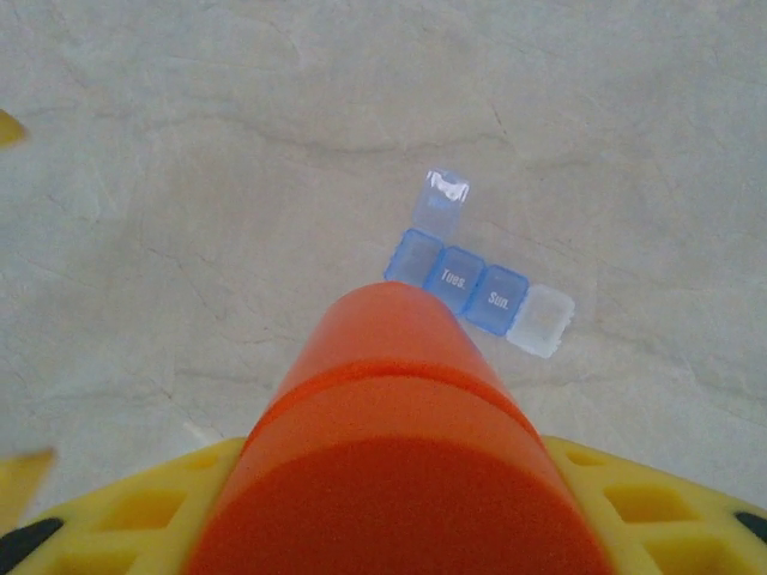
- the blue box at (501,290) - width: 2.8 cm.
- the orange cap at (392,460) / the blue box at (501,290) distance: 24.8 cm.
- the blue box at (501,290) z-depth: 28.7 cm.
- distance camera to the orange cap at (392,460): 5.1 cm.
